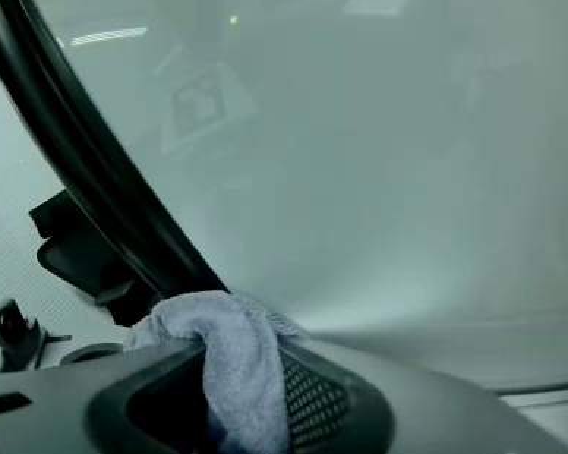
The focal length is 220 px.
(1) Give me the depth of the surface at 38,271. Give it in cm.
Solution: 65.9 cm.
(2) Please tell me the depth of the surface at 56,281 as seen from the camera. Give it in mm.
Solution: 729 mm.
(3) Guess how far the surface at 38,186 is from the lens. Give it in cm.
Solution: 68.8 cm.
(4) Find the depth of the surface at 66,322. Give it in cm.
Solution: 72.9 cm.
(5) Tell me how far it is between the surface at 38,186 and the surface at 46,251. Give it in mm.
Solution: 393 mm.
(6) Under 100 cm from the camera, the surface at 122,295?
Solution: Yes.
